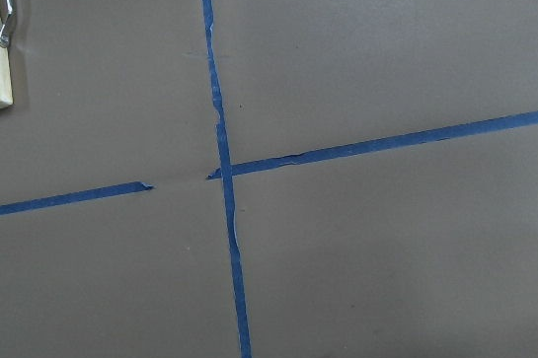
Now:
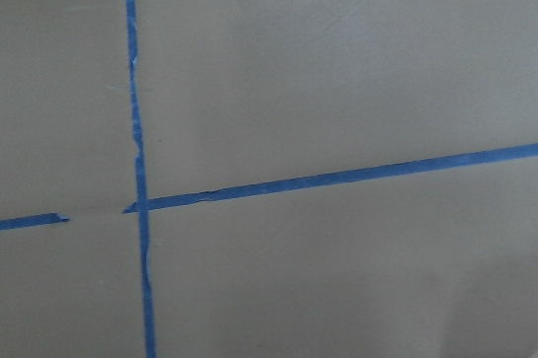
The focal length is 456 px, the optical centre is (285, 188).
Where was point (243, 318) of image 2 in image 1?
[333, 280]
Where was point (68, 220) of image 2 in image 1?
[152, 188]
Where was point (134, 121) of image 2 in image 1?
[214, 88]
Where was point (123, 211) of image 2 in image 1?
[207, 177]
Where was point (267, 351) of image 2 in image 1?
[359, 312]
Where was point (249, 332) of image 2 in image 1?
[340, 294]
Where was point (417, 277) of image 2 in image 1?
[515, 234]
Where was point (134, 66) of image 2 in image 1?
[211, 33]
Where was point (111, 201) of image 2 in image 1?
[194, 169]
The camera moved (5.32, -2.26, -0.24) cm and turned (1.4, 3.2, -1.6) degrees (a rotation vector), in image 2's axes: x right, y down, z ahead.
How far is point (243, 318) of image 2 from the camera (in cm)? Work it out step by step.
Match in image 1: (333, 280)
Lens distortion: small
Corrected for the turn = (333, 280) rotated by (-1.4, -3.2, 1.6) degrees = (305, 292)
Shift in x = 305 - 243 = 62 px
Pixels from centre = 305 - 285 = 20 px
Depth = (focal length * move right - pixels from centre * move ahead) / shift = (456 * 5.32 - 20 * (-0.24)) / 62 = (2425.92 - (-4.8)) / 62 = 2430.72 / 62 = 39.2 cm
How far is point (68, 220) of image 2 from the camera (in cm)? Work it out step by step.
Match in image 1: (152, 188)
Lens distortion: small
Corrected for the turn = (152, 188) rotated by (-1.4, -3.2, 1.6) degrees = (124, 195)
Shift in x = 124 - 68 = 56 px
Pixels from centre = 124 - 285 = -161 px
Depth = (focal length * move right - pixels from centre * move ahead) / shift = (456 * 5.32 - (-161) * (-0.24)) / 56 = (2425.92 - 38.64) / 56 = 2387.28 / 56 = 42.6 cm
